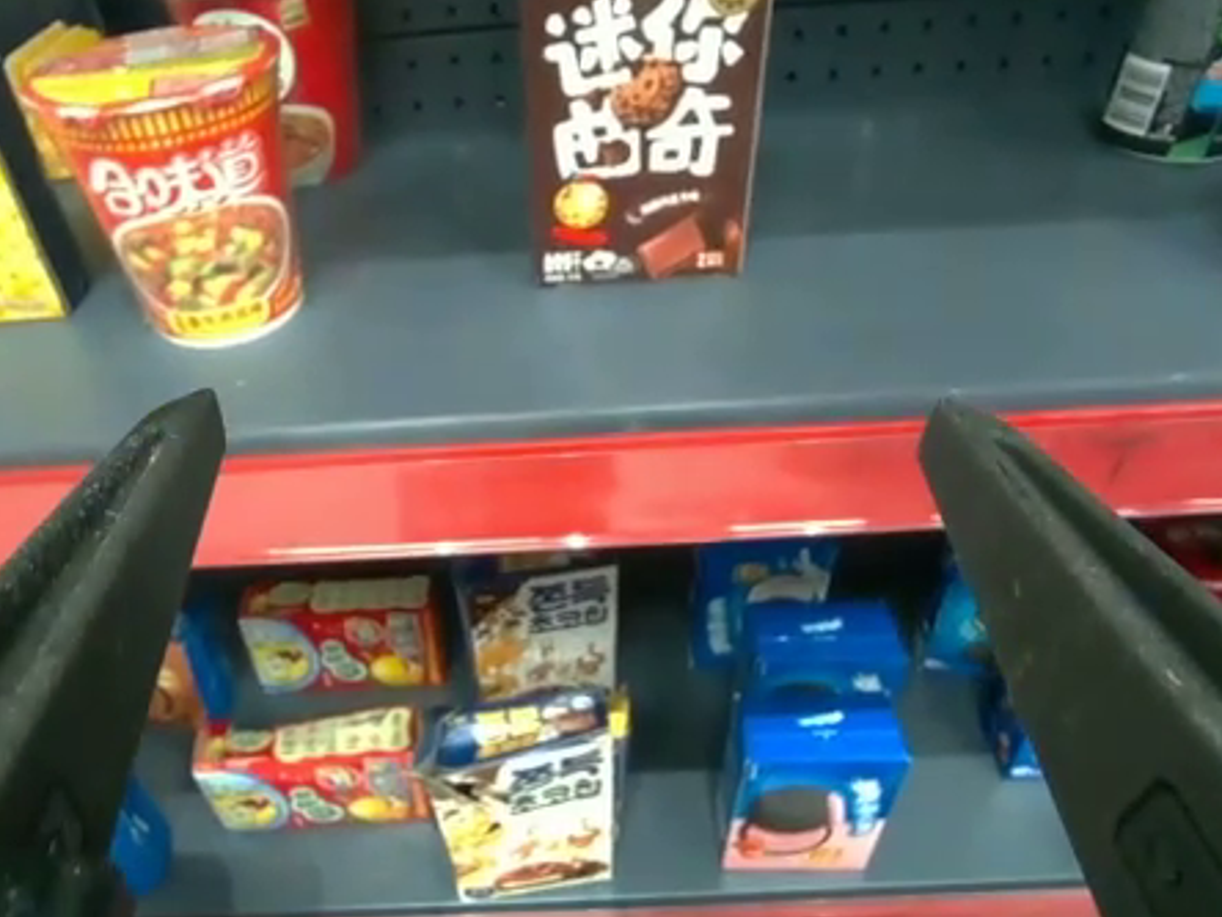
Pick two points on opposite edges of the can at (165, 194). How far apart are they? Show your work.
True span ≈ 12.1 cm
Endpoints: (148, 30), (181, 342)
Span in pixels = √((181 - 148)² + (342 - 30)²) = 314 px
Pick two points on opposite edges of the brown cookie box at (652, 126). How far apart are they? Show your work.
True span ≈ 9.0 cm
Endpoints: (527, 126), (758, 126)
Span in pixels = 758 - 527 = 231 px
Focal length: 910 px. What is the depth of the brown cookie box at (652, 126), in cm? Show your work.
Depth = focal length · true span / span in pixels = 910 · 9.0 / 231 = 35.5 cm
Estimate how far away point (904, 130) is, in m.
0.502
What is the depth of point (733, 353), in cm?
35.1
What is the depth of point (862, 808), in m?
0.557
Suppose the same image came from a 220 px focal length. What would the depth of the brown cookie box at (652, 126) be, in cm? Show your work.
Depth = focal length · true span / span in pixels = 220 · 9.0 / 231 = 8.6 cm
